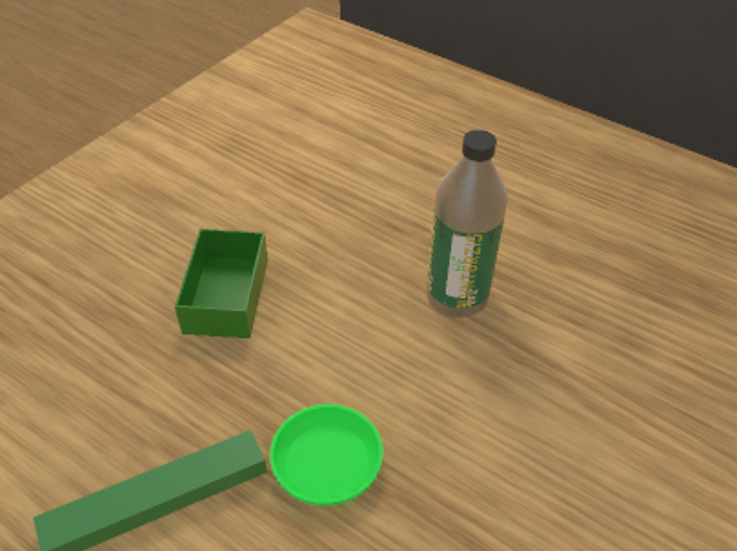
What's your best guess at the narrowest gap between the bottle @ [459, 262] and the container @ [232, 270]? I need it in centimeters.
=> Roughly 18 centimeters
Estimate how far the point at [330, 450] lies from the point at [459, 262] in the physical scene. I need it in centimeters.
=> Roughly 22 centimeters
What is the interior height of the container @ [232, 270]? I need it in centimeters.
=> Roughly 4 centimeters
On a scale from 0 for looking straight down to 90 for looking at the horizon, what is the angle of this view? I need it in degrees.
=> Roughly 44 degrees
